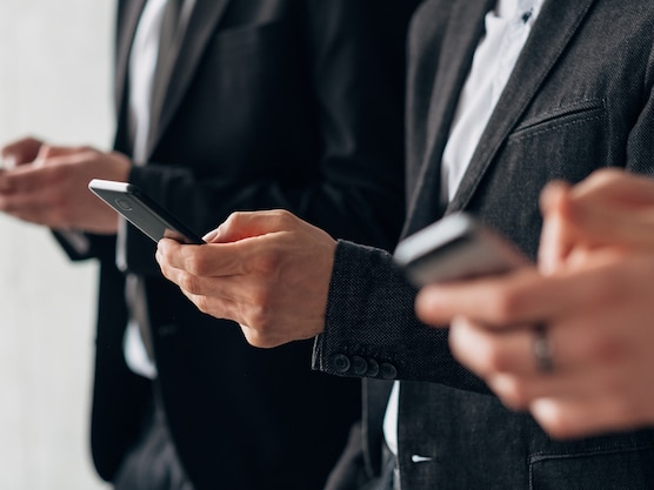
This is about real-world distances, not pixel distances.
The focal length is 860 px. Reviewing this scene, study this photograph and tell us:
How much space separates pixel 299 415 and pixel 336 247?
0.57 meters

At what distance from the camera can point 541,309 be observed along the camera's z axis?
41 centimetres

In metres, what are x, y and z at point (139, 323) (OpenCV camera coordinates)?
(-0.29, 0.12, 1.33)

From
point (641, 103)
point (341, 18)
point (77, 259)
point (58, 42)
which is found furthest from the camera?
point (58, 42)

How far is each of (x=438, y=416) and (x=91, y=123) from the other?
1.44 meters

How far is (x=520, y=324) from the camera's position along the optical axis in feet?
1.37

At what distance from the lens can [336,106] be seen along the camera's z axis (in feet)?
3.97

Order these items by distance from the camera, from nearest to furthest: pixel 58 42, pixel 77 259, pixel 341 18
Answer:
pixel 341 18 < pixel 77 259 < pixel 58 42

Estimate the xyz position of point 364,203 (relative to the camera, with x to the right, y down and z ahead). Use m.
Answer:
(0.05, -0.06, 1.20)

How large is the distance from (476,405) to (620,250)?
0.47 meters

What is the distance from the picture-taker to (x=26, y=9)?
2071 mm

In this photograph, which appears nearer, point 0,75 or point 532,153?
point 532,153

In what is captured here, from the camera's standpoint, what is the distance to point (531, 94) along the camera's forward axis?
0.84 meters

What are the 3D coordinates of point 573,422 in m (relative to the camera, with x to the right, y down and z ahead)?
(0.12, 0.09, 0.43)

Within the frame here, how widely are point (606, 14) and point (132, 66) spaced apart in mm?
827

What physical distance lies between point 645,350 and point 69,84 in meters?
1.87

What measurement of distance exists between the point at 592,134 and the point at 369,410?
0.44 m

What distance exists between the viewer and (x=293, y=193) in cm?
123

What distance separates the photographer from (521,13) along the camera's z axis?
962mm

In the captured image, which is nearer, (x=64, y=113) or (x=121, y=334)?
(x=121, y=334)

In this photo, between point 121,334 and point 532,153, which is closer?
point 532,153

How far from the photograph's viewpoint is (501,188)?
33.4 inches

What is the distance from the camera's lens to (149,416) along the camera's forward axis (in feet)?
4.81
